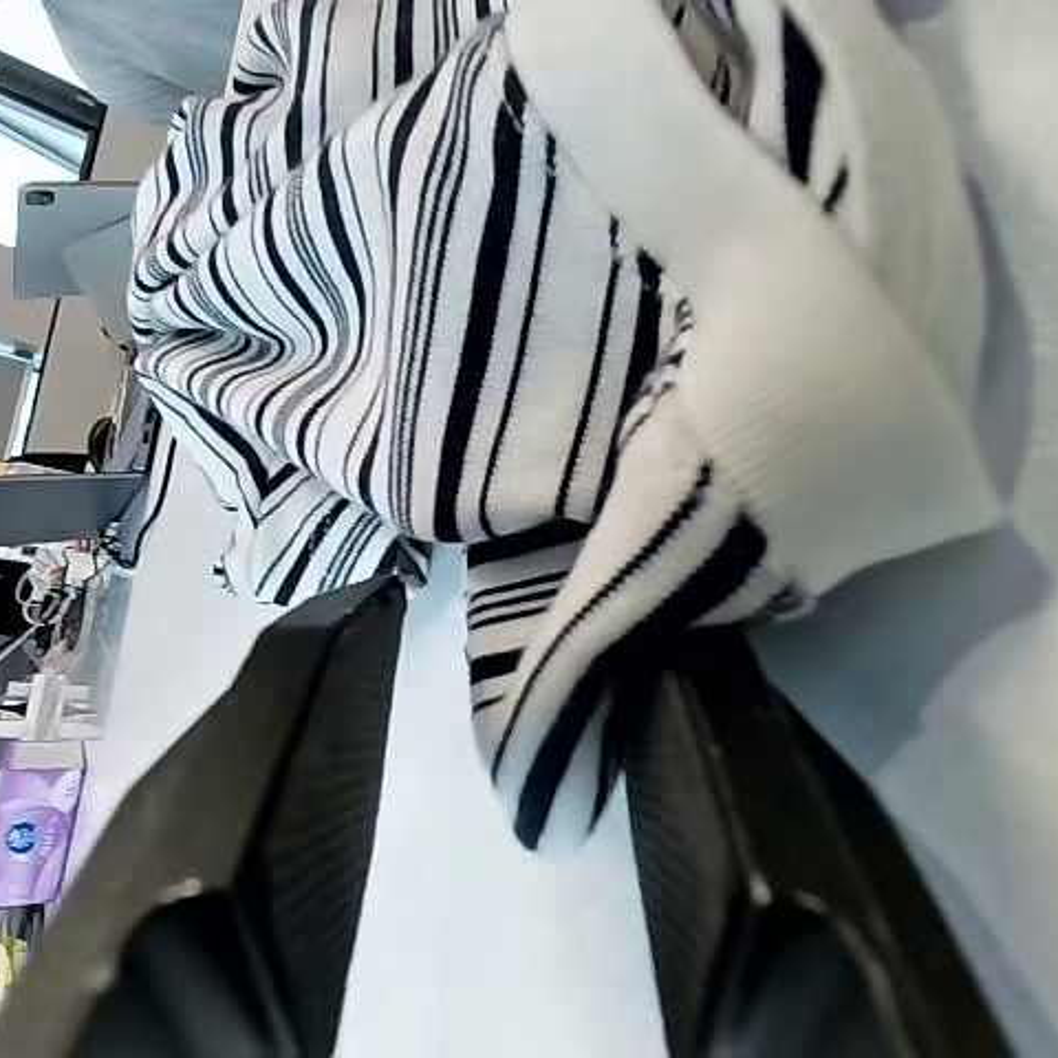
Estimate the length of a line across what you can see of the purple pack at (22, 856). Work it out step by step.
Actual size: about 11.4 cm
Edges: (13, 906), (40, 770)
Apparent size = sqrt((40 - 13)^2 + (906 - 770)^2) = 139 px
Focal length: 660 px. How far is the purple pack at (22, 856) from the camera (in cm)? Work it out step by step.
Depth = focal length * actual size / apparent size = 660 * 11.4 / 139 = 54.1 cm
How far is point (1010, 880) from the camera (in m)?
0.067
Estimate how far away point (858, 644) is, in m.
0.079
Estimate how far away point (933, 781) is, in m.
0.073
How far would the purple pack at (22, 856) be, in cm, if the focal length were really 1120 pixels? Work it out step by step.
Depth = focal length * actual size / apparent size = 1120 * 11.4 / 139 = 91.9 cm
